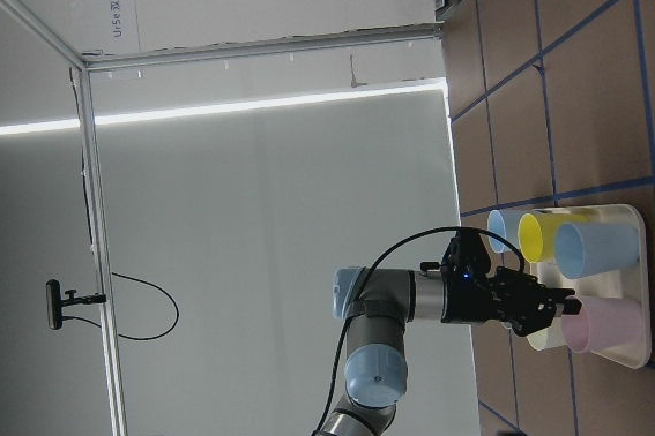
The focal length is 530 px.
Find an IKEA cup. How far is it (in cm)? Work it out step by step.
Location: (607, 322)
Edge pixels: (601, 298), (601, 348)
Apparent size = 348 - 298 = 50 px
Actual size: about 6.9 cm
Depth = focal length * actual size / apparent size = 530 * 6.9 / 50 = 73.1 cm
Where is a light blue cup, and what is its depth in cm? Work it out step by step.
Location: (589, 248)
Edge pixels: (597, 223), (597, 272)
Apparent size = 272 - 223 = 49 px
Actual size: about 6.5 cm
Depth = focal length * actual size / apparent size = 530 * 6.5 / 49 = 70.3 cm
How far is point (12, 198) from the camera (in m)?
2.331
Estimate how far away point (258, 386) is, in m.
2.349
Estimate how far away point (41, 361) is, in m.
2.369
